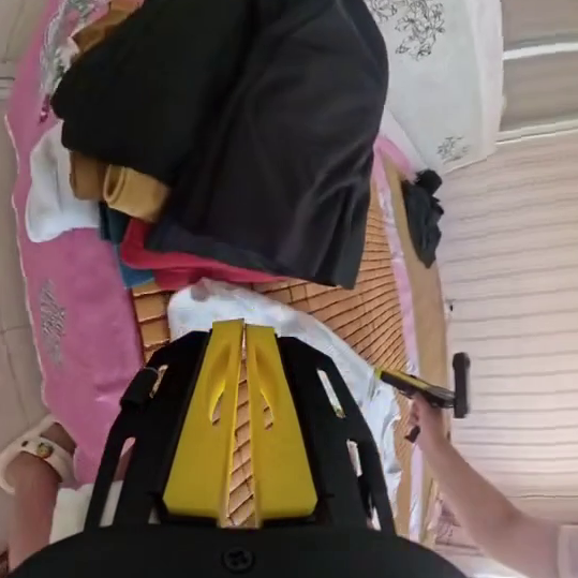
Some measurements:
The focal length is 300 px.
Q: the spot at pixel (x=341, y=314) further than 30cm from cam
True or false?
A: True
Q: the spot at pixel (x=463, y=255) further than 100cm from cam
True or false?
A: True
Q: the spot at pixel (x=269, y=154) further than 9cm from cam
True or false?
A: True
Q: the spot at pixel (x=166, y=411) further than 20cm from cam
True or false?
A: False
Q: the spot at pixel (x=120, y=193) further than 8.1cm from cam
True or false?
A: True
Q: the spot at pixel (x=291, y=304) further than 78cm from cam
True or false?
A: False
